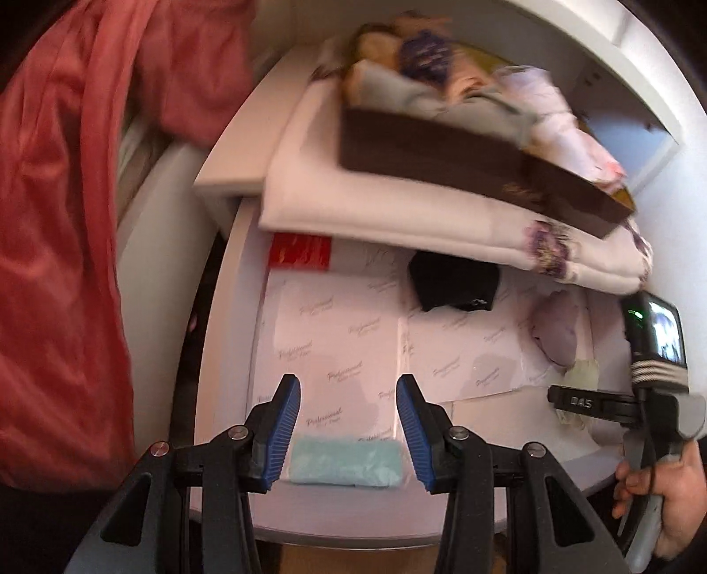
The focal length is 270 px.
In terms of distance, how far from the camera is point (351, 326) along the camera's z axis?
0.282 meters

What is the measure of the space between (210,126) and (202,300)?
188mm

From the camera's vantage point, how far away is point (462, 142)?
0.453 ft

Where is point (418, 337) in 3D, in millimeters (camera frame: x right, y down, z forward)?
(72, 39, 287)

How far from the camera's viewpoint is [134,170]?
6.60 inches

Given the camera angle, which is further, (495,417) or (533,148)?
(495,417)

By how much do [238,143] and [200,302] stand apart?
0.592ft

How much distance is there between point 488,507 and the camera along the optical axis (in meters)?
0.043

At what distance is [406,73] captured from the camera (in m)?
0.155

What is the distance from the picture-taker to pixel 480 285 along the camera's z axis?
0.867ft

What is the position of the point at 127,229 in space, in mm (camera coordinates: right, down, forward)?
(-173, -55, 156)

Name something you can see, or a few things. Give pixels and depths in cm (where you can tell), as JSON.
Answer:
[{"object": "teal cloth", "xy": [345, 462], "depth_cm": 22.1}, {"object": "red robe", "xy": [66, 221]}, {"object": "folded white blanket", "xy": [398, 212], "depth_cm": 17.8}, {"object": "black hat", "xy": [455, 283], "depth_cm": 26.2}]

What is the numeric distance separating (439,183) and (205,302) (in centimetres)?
26.7

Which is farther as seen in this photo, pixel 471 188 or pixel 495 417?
pixel 495 417

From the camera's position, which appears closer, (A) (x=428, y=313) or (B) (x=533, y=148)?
(B) (x=533, y=148)

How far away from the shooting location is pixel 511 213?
0.184 m

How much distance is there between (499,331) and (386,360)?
150 millimetres

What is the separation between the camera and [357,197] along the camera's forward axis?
0.177m
